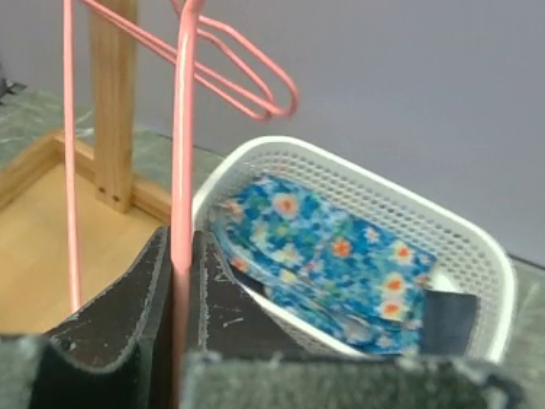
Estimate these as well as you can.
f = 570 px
the spot at pixel (229, 319)–the spot at pixel (531, 106) distance (millimetres) ... 638
the spot at pixel (397, 264) depth value (millimetres) ... 708
deeper object, the spot at pixel (339, 16) vs the spot at pixel (229, 319) ... spot at pixel (339, 16)
greater camera distance (the spot at pixel (357, 396), the spot at pixel (284, 12)) ... spot at pixel (284, 12)
the spot at pixel (531, 106) camera distance (millimetres) ... 643
estimated 3D distance, the spot at pixel (284, 12) to the spot at pixel (139, 161) (millimetres) ... 290
